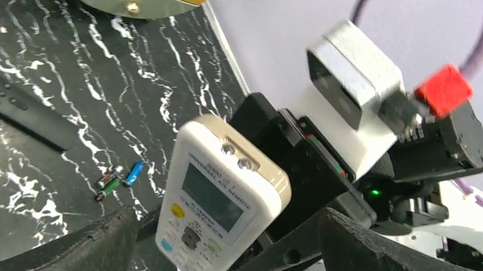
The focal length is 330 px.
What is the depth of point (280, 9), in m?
0.685
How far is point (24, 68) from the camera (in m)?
0.394
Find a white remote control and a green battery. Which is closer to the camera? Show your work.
White remote control: pixel (227, 197), depth ~ 14.1 cm
Green battery: pixel (115, 182), depth ~ 45.5 cm
Compare the depths: 14.1 < 45.5
Closer: white remote control
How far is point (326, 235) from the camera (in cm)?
13.5
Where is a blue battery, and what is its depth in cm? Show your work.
Location: (137, 168)
Endpoints: (125, 185), (142, 162)
Size in pixels = sqrt((142 - 125)**2 + (185 - 162)**2) = 29 px
Physical size ~ 4.4 cm
Depth = focal length * physical size / size in pixels = 330 * 4.4 / 29 = 50.1 cm
